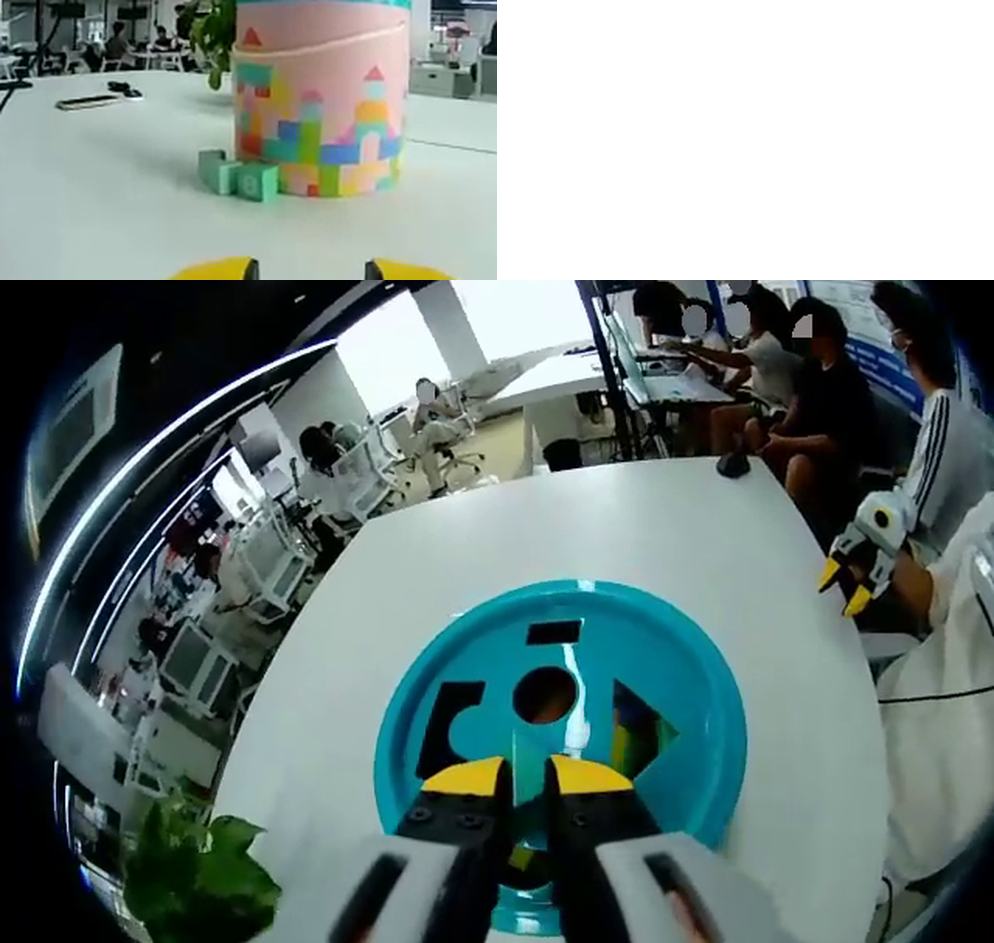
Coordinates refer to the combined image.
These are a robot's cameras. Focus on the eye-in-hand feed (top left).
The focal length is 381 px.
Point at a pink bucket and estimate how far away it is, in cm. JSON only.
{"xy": [318, 92], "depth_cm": 35.1}
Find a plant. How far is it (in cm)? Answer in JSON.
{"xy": [215, 27], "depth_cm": 83.9}
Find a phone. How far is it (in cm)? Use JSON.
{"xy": [89, 102], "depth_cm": 82.2}
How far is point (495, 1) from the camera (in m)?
5.10
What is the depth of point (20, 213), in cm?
26.2
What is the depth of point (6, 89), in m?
1.10
